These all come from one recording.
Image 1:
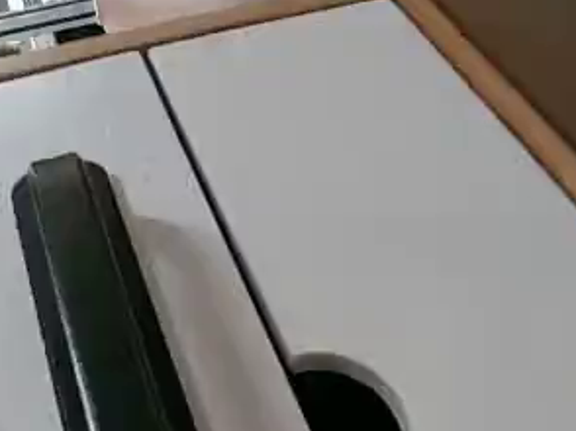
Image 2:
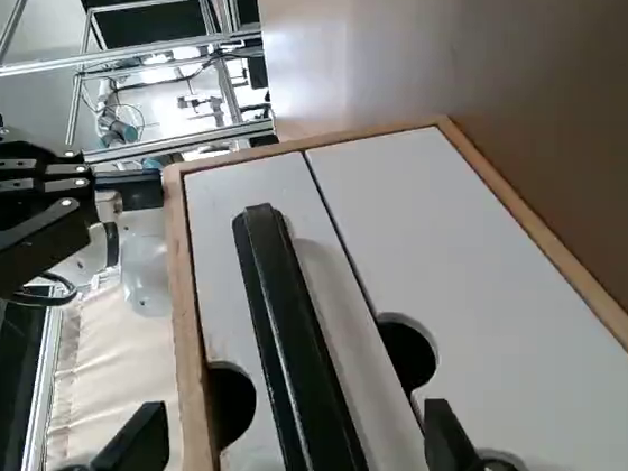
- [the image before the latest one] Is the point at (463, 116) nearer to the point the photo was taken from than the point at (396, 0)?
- yep
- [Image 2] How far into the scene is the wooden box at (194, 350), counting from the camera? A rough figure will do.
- 20 centimeters
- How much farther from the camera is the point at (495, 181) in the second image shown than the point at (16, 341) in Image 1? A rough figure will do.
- 8 centimeters
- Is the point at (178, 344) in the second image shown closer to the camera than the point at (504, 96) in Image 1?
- yep
